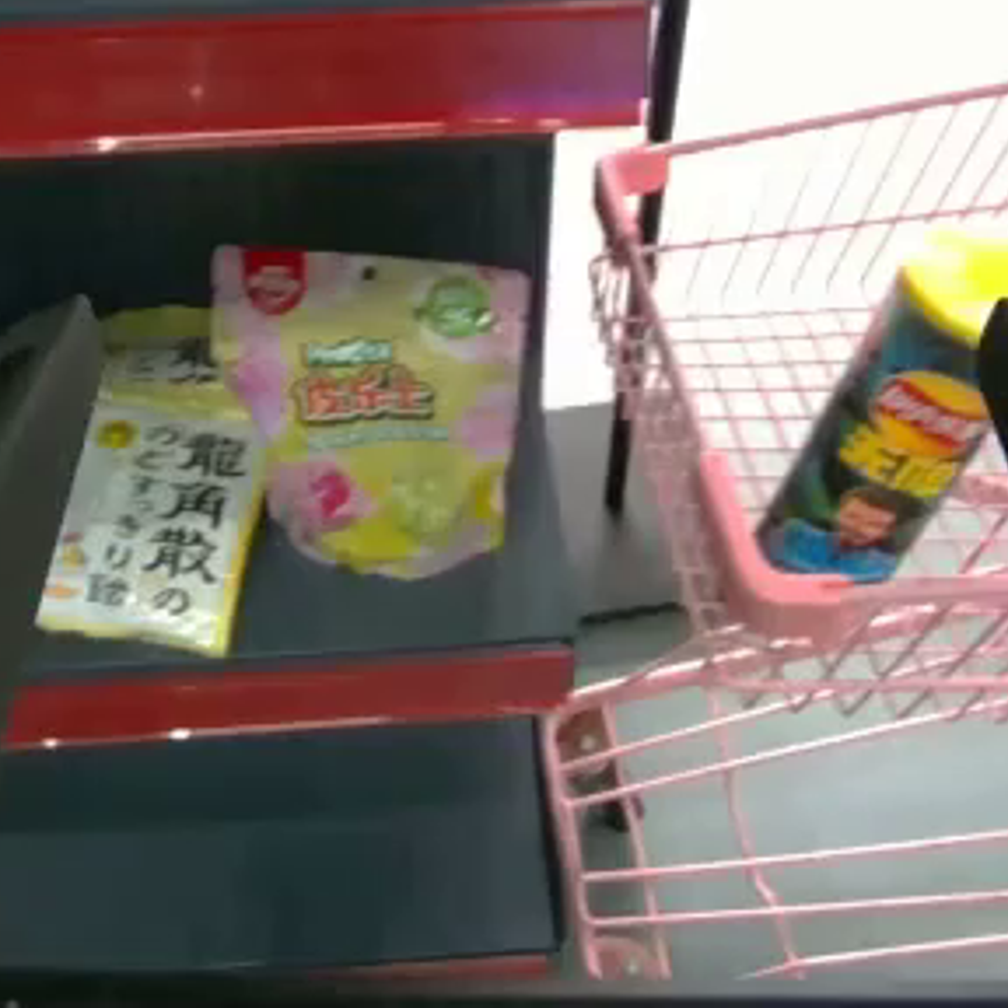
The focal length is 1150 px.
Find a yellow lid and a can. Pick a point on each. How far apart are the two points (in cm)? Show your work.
Yellow lid: at (964, 271), depth ≈ 43.3 cm
Can: at (904, 425), depth ≈ 46.1 cm
Gap in the image plane ≈ 6.1 cm
Depth gap = 46.1 − 43.3 = 2.8 cm
Straight-line distance = √(gap in the image plane² + depth gap²) = √(6.1² + 2.8²) = 6.7 cm
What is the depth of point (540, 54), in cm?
36.7
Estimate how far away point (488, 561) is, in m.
0.712
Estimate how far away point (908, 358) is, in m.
0.445
